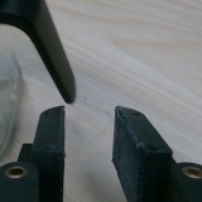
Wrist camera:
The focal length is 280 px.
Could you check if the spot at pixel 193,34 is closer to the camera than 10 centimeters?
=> no
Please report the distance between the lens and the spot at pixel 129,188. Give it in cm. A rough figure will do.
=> approx. 8 centimeters
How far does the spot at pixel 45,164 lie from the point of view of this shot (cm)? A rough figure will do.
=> approx. 7 centimeters
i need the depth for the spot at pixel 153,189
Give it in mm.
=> approx. 76 millimeters
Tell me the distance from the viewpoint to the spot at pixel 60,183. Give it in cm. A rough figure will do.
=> approx. 7 centimeters
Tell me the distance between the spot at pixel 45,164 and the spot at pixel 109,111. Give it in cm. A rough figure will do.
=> approx. 8 centimeters
